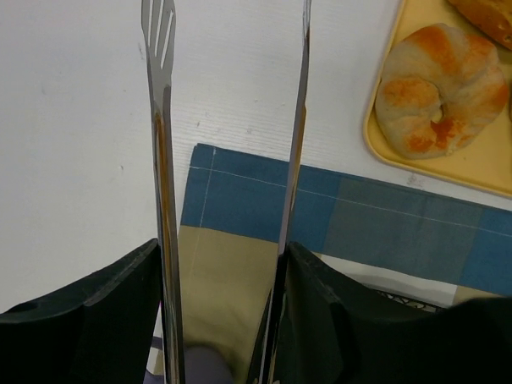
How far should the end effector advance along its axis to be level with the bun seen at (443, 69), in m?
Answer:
Approximately 0.165 m.
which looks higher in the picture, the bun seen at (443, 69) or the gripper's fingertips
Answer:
The bun seen at (443, 69) is higher in the picture.
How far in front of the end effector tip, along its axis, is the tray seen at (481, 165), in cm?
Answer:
14.6 cm ahead.
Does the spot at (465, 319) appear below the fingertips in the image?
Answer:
Yes.
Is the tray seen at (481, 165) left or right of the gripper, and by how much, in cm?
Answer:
That's 23.3 cm right.
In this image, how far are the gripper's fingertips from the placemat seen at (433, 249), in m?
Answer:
It measures 0.259 m.
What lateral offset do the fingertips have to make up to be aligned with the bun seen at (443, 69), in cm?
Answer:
Maybe 16.5 cm right.
